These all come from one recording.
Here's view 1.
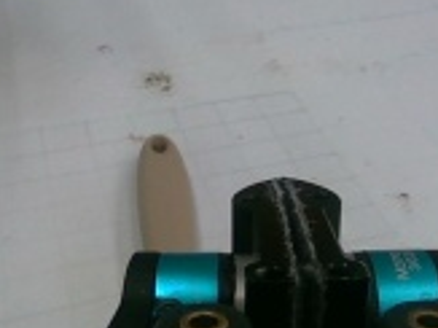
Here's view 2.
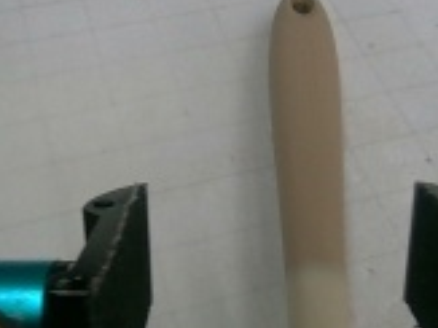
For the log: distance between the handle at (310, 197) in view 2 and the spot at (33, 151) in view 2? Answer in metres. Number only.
0.089
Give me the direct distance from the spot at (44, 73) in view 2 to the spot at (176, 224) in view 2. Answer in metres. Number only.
0.079
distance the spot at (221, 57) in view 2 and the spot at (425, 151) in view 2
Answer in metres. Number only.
0.080
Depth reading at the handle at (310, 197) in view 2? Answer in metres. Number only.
0.171
